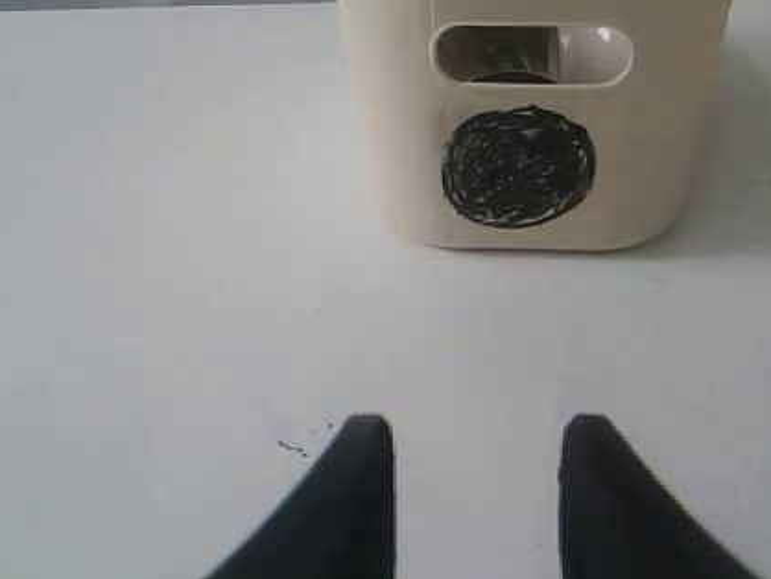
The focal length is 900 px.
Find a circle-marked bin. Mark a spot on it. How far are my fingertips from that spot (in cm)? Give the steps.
Where the fingertips would meet: pixel (477, 479), depth ~ 12.0 cm
Circle-marked bin: pixel (478, 166), depth ~ 37.8 cm
Forward = object depth - fingertip depth = 37.8 - 12.0 = 25.8 cm
Right of the fingertips ~ 0.4 cm
Down from the fingertips ~ -6.1 cm
Straight-line distance = sqrt(forward**2 + right**2 + down**2) = sqrt(25.8**2 + 0.4**2 + (-6.1)**2) = 26.5 cm
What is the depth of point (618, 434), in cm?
33.3
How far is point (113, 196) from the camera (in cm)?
47.4
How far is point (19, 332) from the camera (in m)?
0.38
